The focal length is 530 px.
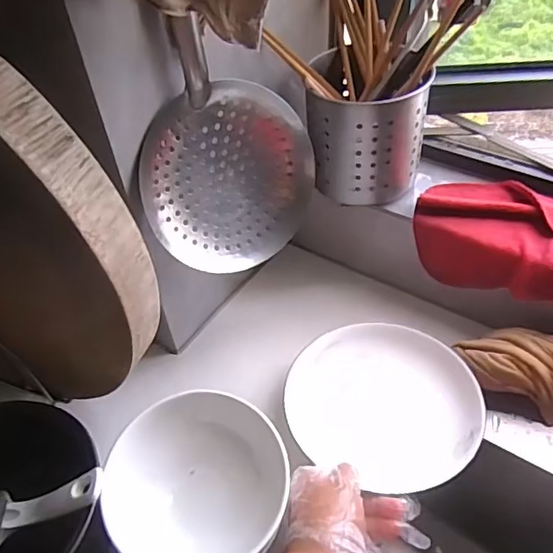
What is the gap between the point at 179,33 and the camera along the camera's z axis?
0.391 m

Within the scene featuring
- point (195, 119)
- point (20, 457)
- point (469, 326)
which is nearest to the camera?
point (195, 119)

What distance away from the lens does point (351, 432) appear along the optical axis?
0.495 metres

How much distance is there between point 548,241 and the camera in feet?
1.709

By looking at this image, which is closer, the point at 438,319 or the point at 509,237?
the point at 509,237

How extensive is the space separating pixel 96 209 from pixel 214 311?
12.54 inches

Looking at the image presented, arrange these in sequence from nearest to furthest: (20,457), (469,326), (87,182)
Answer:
1. (87,182)
2. (20,457)
3. (469,326)

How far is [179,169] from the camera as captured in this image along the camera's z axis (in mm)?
459

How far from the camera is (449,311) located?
2.034ft

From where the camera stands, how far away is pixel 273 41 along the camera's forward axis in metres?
0.494

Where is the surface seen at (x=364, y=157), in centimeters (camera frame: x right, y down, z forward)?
(8.9, -12.0, 52.9)

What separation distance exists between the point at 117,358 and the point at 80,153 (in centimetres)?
15.6

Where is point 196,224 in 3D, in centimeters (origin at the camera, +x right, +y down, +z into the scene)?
(-7.3, -4.8, 48.0)

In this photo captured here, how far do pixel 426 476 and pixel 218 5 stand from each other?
0.399 metres

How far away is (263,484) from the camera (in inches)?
15.75

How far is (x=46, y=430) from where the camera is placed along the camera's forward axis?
52.3 cm

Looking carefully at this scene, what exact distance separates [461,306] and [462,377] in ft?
0.392

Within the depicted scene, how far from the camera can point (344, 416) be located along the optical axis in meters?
0.507

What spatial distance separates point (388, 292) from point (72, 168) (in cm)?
46.0

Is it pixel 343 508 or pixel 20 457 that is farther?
pixel 20 457

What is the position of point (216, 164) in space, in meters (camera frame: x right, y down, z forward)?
(-0.055, -0.102, 0.480)

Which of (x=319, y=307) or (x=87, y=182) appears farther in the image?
(x=319, y=307)

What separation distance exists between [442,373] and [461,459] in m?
0.090
